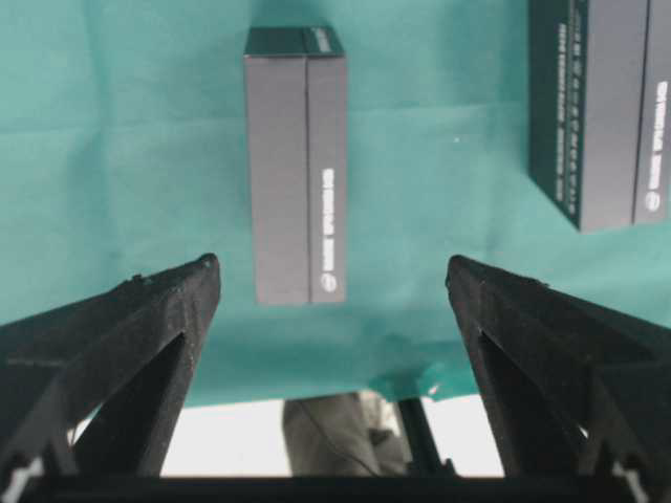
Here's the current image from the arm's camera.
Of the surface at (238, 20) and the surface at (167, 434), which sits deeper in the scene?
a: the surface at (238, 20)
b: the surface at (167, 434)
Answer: a
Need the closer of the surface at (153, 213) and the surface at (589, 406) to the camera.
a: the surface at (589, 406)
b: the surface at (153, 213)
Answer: a
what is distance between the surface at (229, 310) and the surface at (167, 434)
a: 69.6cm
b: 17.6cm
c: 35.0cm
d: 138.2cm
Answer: c
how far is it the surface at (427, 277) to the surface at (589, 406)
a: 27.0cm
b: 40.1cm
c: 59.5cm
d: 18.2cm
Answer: b
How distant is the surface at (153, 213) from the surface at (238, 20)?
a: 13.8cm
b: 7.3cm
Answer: a
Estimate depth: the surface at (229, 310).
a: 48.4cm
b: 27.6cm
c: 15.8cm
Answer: a
